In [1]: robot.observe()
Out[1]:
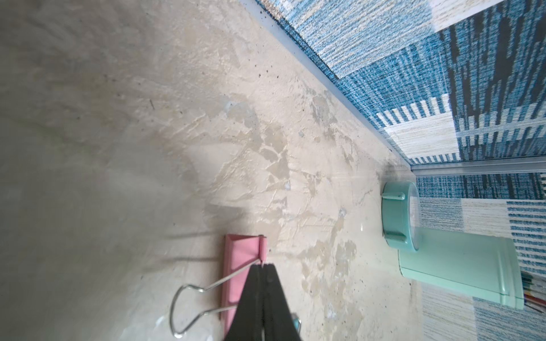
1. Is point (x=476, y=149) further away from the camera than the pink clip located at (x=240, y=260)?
Yes.
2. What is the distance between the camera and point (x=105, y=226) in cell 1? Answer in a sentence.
Point (x=105, y=226) in cell 1 appears at a camera distance of 3.3 inches.
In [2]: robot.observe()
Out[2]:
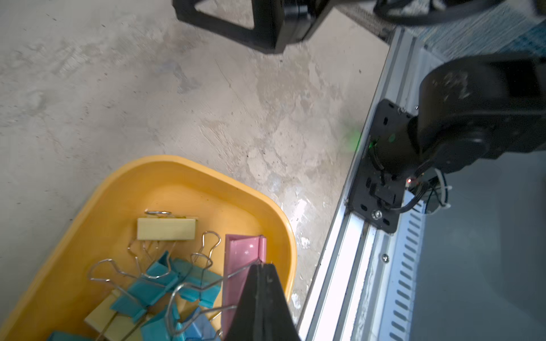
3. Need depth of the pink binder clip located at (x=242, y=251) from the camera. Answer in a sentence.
The range from the camera to the pink binder clip located at (x=242, y=251) is 4.5 inches.
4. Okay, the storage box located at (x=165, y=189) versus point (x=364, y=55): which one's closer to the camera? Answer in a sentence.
For the storage box located at (x=165, y=189) versus point (x=364, y=55), closer to the camera is the storage box located at (x=165, y=189).
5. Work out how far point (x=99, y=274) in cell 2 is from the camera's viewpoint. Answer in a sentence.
Point (x=99, y=274) in cell 2 appears at a camera distance of 6.6 inches.
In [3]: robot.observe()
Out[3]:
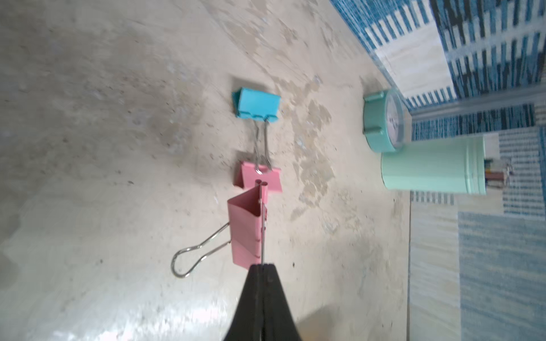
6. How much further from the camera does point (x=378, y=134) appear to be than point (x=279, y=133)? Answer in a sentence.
The depth of point (x=378, y=134) minus the depth of point (x=279, y=133) comes out to 5.4 inches.
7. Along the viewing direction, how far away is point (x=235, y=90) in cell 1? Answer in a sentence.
From where the picture was taken, point (x=235, y=90) in cell 1 is about 5.5 inches away.
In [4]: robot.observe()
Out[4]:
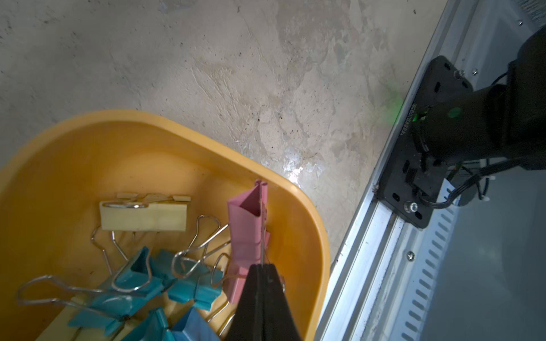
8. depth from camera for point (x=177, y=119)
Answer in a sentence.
Point (x=177, y=119) has a depth from the camera of 6.1 inches.
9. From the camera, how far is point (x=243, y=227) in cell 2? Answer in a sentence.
The range from the camera to point (x=243, y=227) in cell 2 is 8.5 inches.
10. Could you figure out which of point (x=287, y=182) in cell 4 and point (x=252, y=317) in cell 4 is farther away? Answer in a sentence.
Of the two, point (x=287, y=182) in cell 4 and point (x=252, y=317) in cell 4, the farther is point (x=287, y=182) in cell 4.
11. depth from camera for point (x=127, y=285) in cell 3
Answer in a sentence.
Point (x=127, y=285) in cell 3 sits 5.2 inches from the camera.
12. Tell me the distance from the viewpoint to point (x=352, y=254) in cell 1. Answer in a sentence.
The camera sees point (x=352, y=254) in cell 1 at a depth of 10.0 inches.
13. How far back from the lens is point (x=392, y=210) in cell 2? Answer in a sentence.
Relative to the camera, point (x=392, y=210) in cell 2 sits at a depth of 10.2 inches.
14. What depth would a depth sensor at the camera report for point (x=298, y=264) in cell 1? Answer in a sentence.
The camera is separated from point (x=298, y=264) in cell 1 by 6.8 inches.
